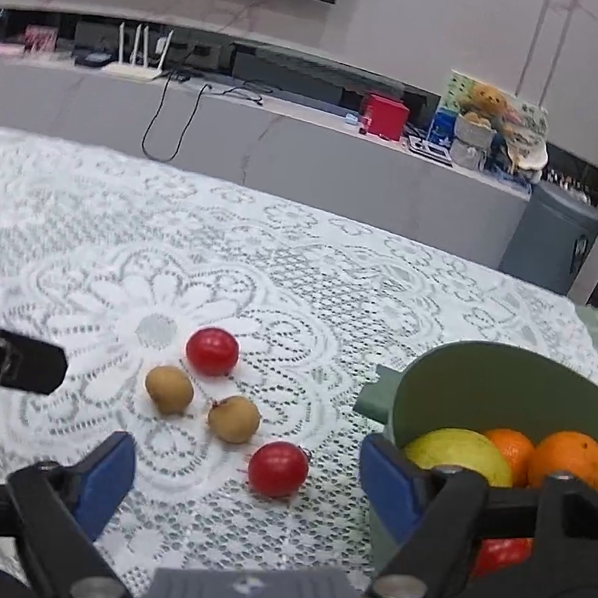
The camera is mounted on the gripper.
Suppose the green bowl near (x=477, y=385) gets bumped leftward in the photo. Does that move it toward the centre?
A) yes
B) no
A) yes
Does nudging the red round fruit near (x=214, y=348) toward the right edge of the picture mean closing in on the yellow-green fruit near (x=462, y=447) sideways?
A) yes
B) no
A) yes
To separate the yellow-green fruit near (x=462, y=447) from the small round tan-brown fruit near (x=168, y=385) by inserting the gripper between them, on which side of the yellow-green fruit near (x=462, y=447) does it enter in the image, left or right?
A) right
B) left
B) left
